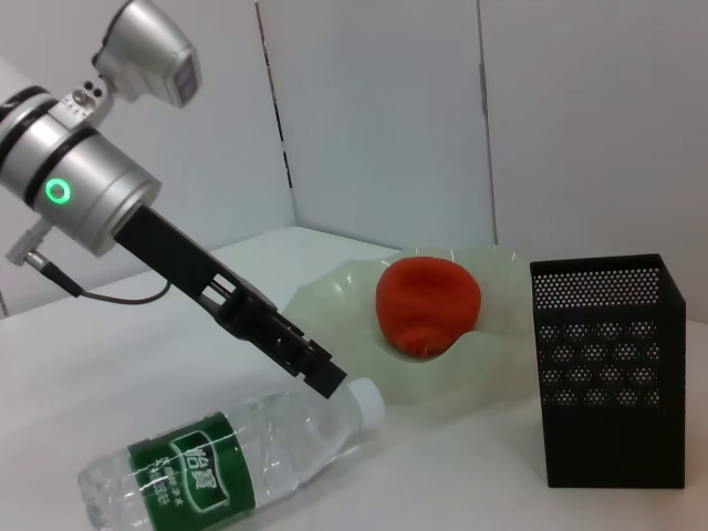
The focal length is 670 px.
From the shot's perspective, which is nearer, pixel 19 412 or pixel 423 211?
pixel 19 412

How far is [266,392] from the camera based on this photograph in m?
0.523

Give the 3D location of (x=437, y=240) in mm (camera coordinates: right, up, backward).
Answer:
(86, 30, -754)

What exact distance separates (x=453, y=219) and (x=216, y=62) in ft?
1.312

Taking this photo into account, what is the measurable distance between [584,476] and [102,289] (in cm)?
65.6

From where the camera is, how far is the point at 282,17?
0.860 metres

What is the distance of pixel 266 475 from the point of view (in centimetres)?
37.8

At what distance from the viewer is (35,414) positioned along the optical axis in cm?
54.7

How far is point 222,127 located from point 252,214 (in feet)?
0.423

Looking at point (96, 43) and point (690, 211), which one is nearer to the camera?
point (690, 211)

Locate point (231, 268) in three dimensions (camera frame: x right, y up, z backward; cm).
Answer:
(-16.5, -0.2, -85.0)

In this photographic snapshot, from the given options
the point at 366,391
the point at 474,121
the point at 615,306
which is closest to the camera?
the point at 615,306

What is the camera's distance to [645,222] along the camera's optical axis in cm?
53.9

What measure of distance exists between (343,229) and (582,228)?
1.268 ft

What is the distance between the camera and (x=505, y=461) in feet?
1.317

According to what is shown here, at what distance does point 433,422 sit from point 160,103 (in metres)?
0.595

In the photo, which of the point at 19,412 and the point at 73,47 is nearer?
the point at 19,412

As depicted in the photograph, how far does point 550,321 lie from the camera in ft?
1.111

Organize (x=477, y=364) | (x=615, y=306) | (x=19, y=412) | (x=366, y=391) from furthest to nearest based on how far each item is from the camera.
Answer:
(x=19, y=412)
(x=477, y=364)
(x=366, y=391)
(x=615, y=306)

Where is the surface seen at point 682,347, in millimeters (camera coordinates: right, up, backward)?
(156, -40, -330)

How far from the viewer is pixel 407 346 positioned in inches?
20.93

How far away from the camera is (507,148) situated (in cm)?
62.8

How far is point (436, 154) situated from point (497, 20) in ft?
0.518
